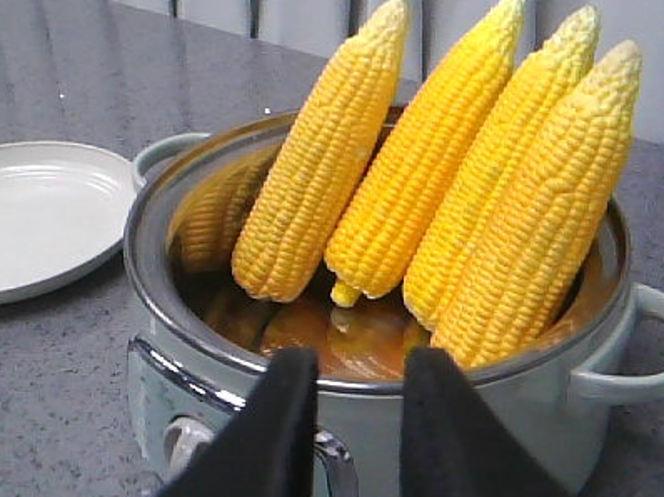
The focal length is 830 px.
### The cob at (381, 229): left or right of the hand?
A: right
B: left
A

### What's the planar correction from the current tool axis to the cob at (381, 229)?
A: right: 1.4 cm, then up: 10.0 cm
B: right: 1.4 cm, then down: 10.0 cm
B

